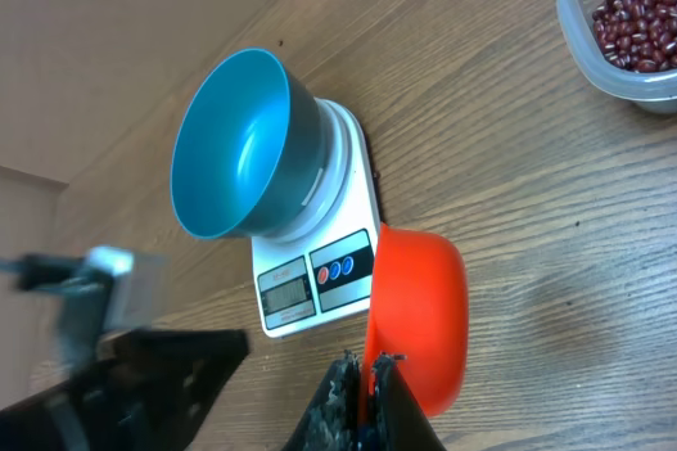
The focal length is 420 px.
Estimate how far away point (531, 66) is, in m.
0.31
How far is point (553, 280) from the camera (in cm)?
27.0
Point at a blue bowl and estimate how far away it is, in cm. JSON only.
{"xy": [247, 161], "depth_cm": 42.7}
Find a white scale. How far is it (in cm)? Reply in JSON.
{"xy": [314, 261], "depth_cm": 37.3}
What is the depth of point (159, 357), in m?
0.25
